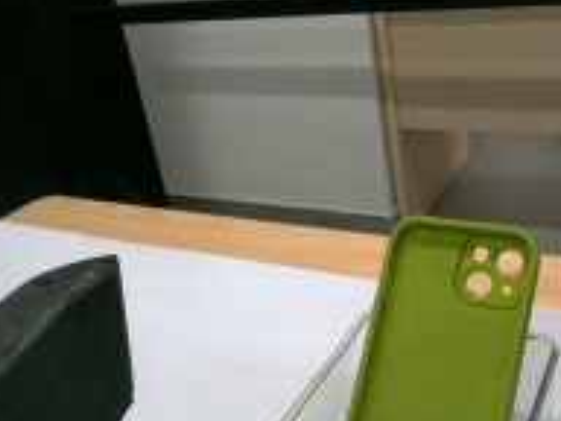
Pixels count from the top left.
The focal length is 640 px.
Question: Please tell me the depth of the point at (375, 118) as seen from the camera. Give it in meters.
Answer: 1.595 m

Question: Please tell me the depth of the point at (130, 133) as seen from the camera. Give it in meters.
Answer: 1.731 m

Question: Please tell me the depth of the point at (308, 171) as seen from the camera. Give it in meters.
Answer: 1.785 m

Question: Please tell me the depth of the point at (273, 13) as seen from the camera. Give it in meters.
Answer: 1.254 m

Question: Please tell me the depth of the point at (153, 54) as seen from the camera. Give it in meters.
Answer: 1.877 m

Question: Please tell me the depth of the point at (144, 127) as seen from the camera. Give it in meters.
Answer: 1.701 m

